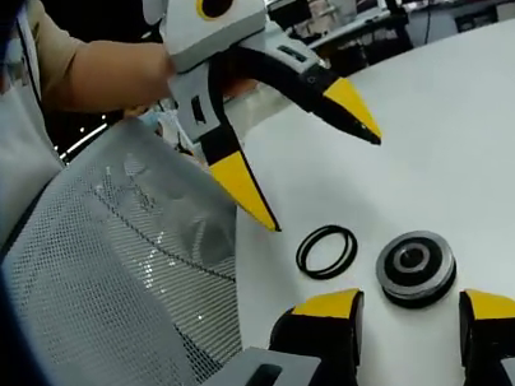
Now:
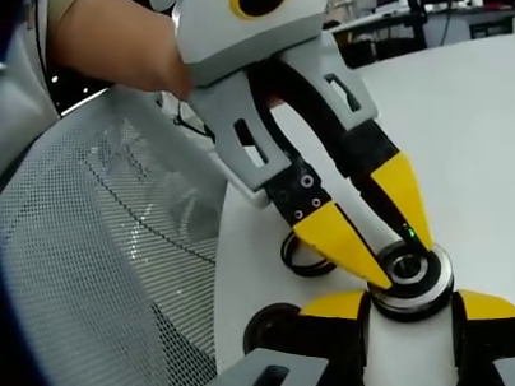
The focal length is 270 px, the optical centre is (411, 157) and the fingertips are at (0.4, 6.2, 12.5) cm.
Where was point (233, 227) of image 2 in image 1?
[248, 241]
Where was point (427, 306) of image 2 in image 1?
[431, 292]
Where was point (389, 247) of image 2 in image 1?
[394, 241]
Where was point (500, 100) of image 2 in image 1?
[487, 90]
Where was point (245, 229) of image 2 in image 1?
[260, 242]
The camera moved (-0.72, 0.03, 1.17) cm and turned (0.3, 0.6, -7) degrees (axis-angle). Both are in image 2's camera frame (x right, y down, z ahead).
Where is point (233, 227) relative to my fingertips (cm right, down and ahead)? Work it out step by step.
Match in image 1: (248, 241)
Lens distortion: too large to triangulate
Depth ≈ 18.8 cm
Right of the camera ≈ -15.0 cm
Down from the camera ≈ 5.9 cm
Offset = (right, down, depth) − fingertips = (-15.0, 5.9, 18.8) − (0.4, 6.2, 12.5) = (-15.4, -0.3, 6.3) cm
Between the fingers? no
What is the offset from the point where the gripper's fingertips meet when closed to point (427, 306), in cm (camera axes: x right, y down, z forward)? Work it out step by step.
Match in image 1: (431, 292)
Lens distortion: too large to triangulate
Depth ≈ 10.9 cm
Right of the camera ≈ 0.7 cm
Down from the camera ≈ 6.7 cm
Offset = (right, down, depth) − fingertips = (0.7, 6.7, 10.9) − (0.4, 6.2, 12.5) = (0.3, 0.5, -1.6) cm
Between the fingers? yes
